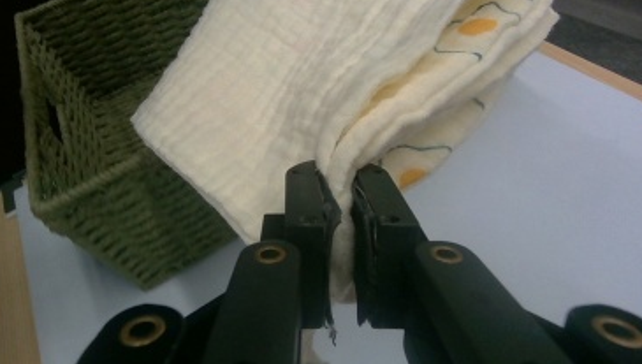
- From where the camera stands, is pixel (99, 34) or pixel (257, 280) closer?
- Pixel (257, 280)
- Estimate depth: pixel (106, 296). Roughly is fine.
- About 283 millimetres
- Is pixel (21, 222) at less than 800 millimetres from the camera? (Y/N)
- Y
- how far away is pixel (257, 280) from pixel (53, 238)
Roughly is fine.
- About 343 millimetres
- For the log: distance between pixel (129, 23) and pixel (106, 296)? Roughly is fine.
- About 272 millimetres
